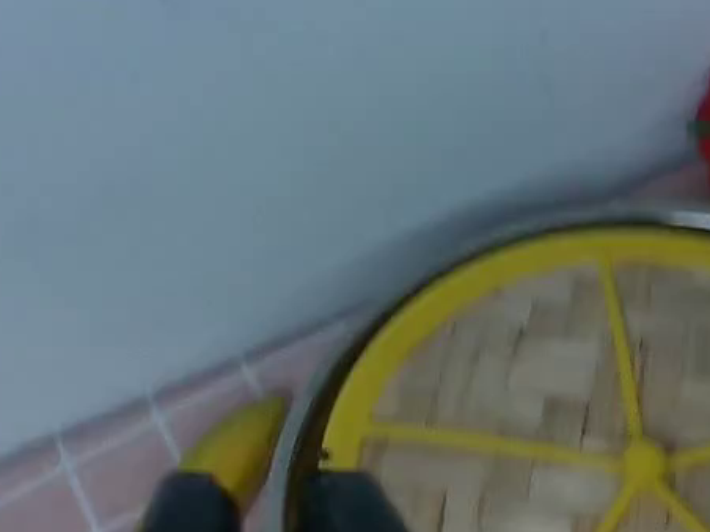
I'd like the distance from the camera to the point at 450,171.
about 610 mm

I'd like the distance from the camera to the lid near 644,460.
about 485 mm

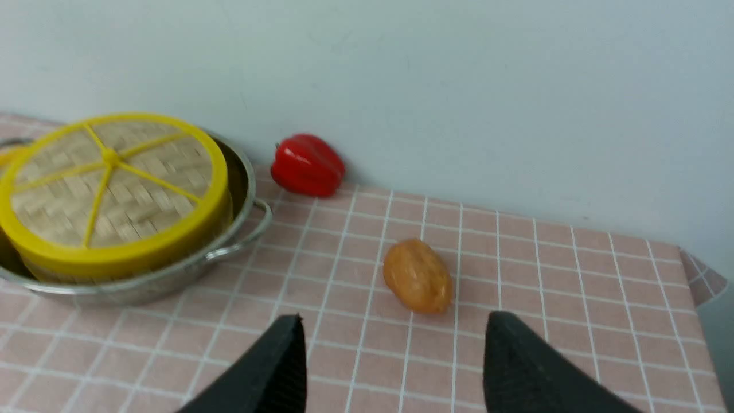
I'd like the distance from the camera to the point at 636,361.
about 538 mm

I'd like the distance from the camera to the pot near 243,189.
about 589 mm

